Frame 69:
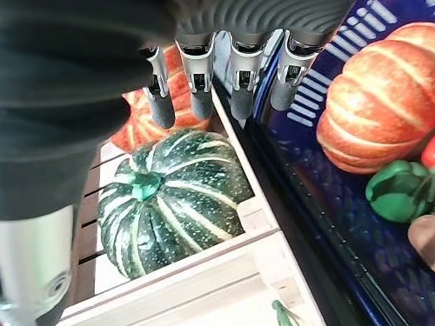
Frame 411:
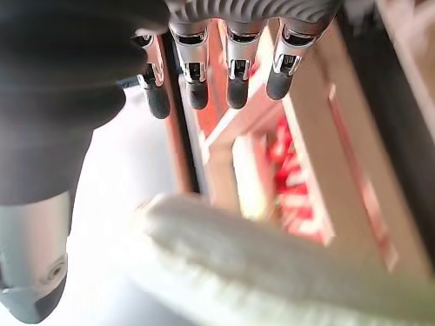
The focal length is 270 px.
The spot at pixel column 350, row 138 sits 15.8 inches from the camera.
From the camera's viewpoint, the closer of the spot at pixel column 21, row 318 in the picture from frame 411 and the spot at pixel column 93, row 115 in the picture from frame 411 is the spot at pixel column 93, row 115 in the picture from frame 411.
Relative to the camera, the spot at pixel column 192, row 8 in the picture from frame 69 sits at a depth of 2.9 inches.
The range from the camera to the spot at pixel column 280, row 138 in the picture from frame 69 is 18.7 inches.
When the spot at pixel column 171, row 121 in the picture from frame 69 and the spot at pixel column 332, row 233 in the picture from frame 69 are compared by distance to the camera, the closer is the spot at pixel column 171, row 121 in the picture from frame 69.
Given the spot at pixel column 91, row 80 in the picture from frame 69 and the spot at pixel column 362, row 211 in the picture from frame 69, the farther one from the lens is the spot at pixel column 362, row 211 in the picture from frame 69.
